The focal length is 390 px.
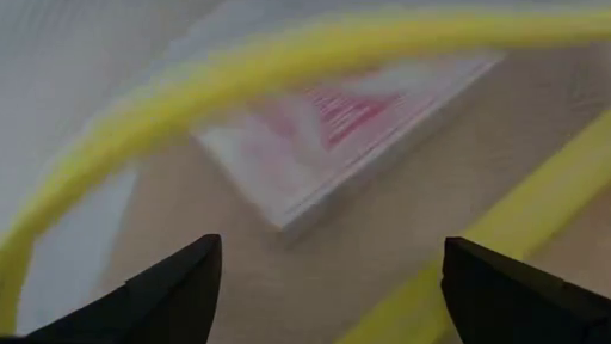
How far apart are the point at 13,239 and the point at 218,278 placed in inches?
3.17

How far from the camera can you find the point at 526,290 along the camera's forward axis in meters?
0.07

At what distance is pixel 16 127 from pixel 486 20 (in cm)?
18.6

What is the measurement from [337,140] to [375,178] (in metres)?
0.02

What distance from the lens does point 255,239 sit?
120 mm

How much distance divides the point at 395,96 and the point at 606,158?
0.225 ft

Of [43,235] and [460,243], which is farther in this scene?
[43,235]

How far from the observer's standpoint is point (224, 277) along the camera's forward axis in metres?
0.12

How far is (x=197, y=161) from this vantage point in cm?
13.3

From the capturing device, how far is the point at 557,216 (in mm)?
119

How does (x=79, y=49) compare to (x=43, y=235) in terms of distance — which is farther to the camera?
(x=79, y=49)

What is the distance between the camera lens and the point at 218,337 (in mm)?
109

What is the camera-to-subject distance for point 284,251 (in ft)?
0.39

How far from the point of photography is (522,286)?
72 mm

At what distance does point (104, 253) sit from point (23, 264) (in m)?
0.03

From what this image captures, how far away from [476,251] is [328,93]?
0.241 feet

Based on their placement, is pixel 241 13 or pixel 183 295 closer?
pixel 183 295

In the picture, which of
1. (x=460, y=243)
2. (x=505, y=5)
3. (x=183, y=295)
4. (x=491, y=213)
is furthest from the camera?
(x=505, y=5)

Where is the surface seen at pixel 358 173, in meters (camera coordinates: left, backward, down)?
(-0.017, -0.124, 0.001)

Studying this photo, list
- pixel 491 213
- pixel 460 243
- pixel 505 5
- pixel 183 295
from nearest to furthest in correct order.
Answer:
pixel 183 295 < pixel 460 243 < pixel 491 213 < pixel 505 5

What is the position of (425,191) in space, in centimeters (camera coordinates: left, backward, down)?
(-3.8, -12.3, 0.6)

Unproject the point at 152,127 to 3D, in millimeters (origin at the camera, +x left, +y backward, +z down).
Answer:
(57, -142, -17)

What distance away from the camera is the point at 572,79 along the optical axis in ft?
0.45
